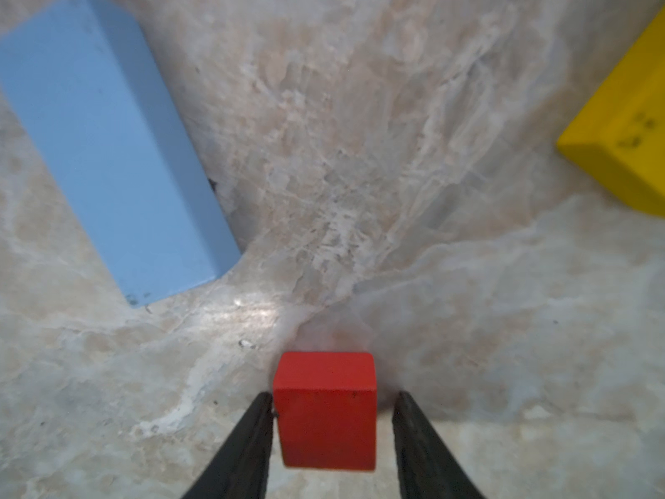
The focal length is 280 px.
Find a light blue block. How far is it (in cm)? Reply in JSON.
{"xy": [75, 70], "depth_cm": 5.8}
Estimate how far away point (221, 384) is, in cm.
10.0
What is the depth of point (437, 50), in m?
0.07
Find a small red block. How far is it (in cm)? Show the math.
Location: (324, 383)
Opposite edges: (276, 410), (376, 411)
Span in pixels = √((376 - 276)² + (411 - 410)²) = 100 px
Physical span ≈ 2.9 cm
Distance from the camera = focal length × physical span / span in pixels = 280 × 2.9 / 100 = 8.1 cm
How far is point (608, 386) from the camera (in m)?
0.09
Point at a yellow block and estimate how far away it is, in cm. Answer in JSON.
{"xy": [659, 136], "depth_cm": 5.5}
